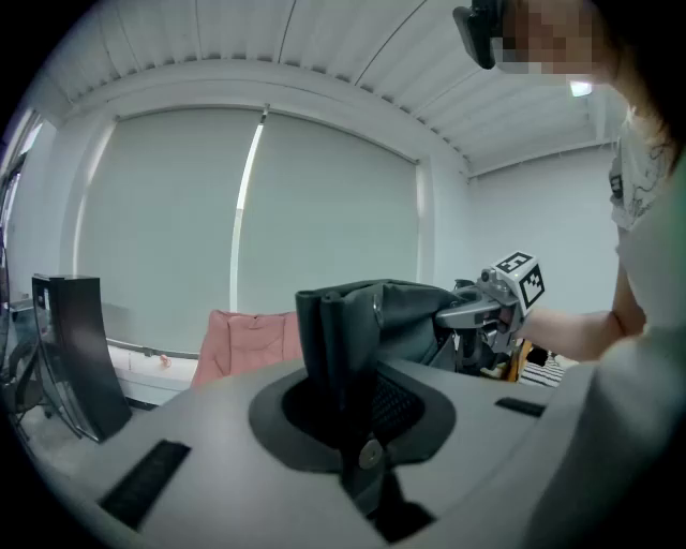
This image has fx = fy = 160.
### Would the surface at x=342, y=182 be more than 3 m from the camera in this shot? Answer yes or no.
no

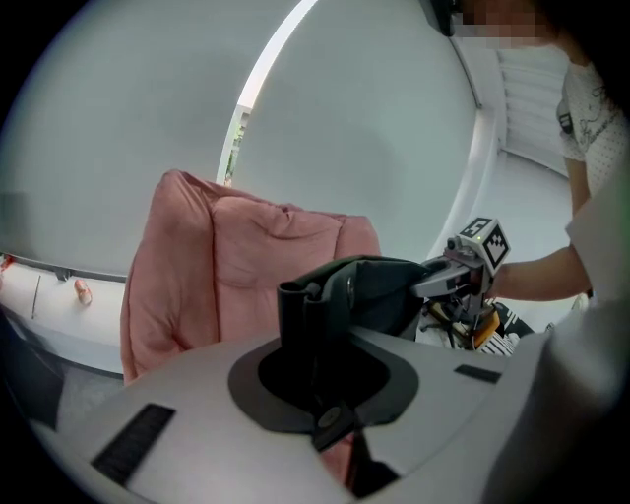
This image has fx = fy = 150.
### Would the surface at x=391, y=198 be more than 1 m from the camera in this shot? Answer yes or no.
no

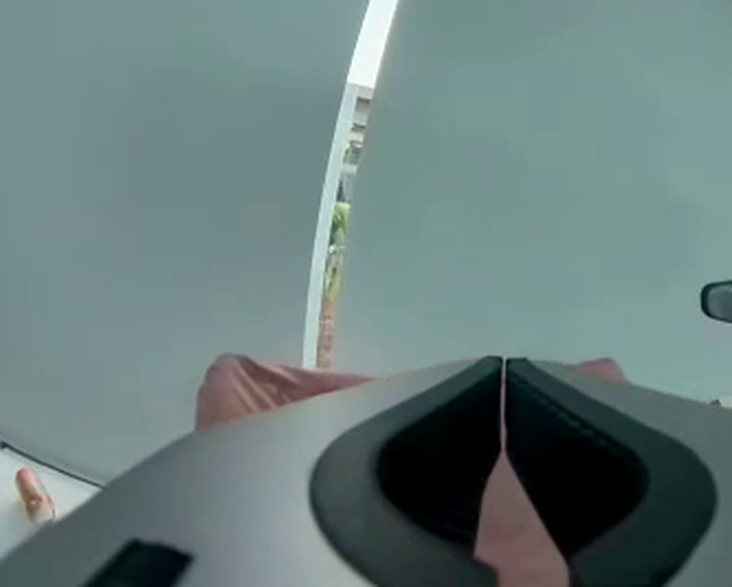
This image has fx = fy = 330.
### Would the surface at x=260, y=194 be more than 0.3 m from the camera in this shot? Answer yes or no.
yes

